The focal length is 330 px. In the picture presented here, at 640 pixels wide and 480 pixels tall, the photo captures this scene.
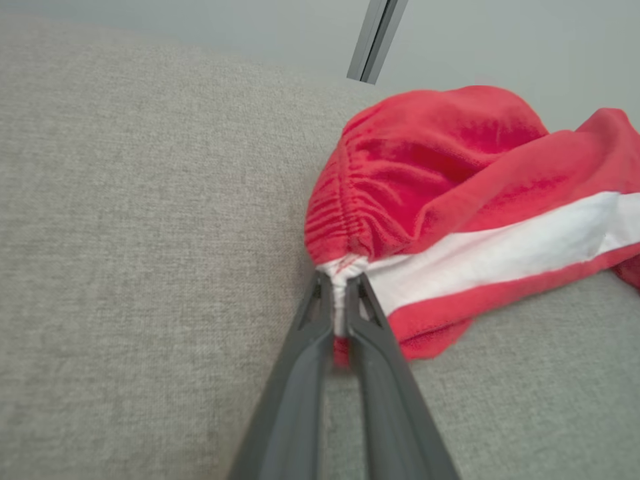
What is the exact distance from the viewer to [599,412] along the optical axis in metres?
0.120

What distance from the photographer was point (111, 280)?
106mm

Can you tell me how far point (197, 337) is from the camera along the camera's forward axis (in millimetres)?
100

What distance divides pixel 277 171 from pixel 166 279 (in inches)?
3.06

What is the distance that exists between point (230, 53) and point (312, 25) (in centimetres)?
34.5

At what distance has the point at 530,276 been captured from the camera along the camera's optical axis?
13.7 centimetres

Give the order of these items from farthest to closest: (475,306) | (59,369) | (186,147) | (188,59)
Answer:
(188,59) > (186,147) > (475,306) > (59,369)

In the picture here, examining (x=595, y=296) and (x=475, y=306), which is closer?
(x=475, y=306)

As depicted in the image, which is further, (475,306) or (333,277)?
(475,306)

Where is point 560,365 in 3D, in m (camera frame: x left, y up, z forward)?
(-0.103, -0.054, 0.129)

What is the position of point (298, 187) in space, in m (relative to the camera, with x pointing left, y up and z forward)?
(0.010, 0.025, 0.161)

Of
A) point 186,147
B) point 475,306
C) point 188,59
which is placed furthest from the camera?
point 188,59

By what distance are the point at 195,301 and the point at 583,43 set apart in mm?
910

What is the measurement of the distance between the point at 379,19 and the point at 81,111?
0.557m

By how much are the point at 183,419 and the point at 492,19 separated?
0.763 meters

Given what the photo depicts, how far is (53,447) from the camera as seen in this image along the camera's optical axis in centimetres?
7.6

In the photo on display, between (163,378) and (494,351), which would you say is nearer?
(163,378)

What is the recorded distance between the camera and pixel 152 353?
0.310 ft

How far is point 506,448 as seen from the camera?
0.101m

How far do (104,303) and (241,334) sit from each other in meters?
0.041

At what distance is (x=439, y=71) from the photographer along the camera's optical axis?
0.647 metres

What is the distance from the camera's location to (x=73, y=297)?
0.100m

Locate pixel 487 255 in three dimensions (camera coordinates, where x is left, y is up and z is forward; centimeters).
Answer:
(-6.9, -0.6, 13.0)
